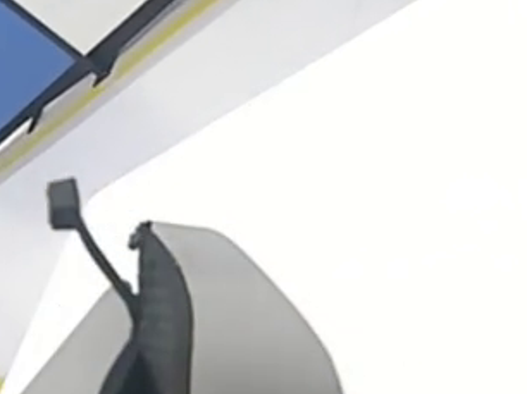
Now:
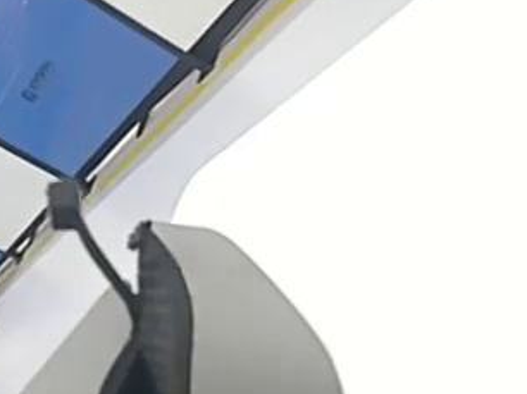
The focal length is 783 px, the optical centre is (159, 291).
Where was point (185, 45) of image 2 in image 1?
[83, 49]
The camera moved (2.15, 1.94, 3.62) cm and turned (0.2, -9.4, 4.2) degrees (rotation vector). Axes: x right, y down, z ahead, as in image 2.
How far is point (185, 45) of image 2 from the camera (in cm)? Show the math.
Match in image 1: (83, 49)
Lens distortion: small
Corrected for the turn = (83, 49) rotated by (-0.2, 9.4, -4.2) degrees = (194, 54)
Disparity in x = 194 - 185 = 9 px, too small to triangulate
Depth by eye ≈ 313.2 cm
